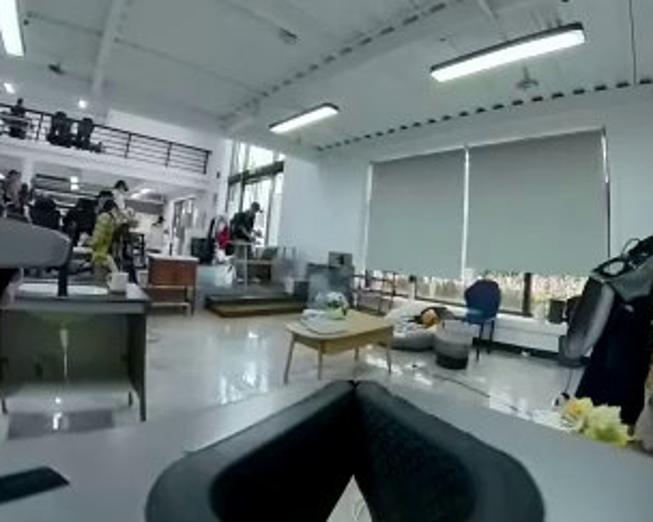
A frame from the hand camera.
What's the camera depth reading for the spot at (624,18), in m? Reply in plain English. About 1.4 metres.
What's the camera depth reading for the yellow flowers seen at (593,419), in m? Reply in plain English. About 0.5 metres.
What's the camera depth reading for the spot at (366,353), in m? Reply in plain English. About 3.3 metres.
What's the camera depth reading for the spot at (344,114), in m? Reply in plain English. About 4.1 metres.
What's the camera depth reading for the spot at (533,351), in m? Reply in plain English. About 3.1 metres.
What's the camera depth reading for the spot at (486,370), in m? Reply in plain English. About 2.8 metres.
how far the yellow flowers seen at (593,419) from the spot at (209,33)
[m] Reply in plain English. Estimated: 3.4 metres.
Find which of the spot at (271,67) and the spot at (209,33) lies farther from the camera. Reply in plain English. Looks like the spot at (271,67).
